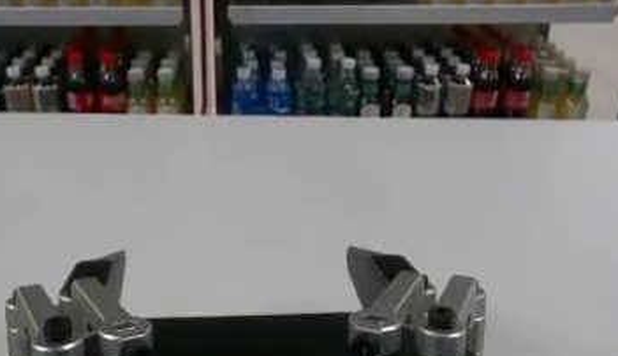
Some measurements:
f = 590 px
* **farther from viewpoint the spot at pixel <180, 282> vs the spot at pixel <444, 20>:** the spot at pixel <444, 20>
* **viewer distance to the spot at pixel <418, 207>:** 42 centimetres
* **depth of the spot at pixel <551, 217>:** 41 centimetres
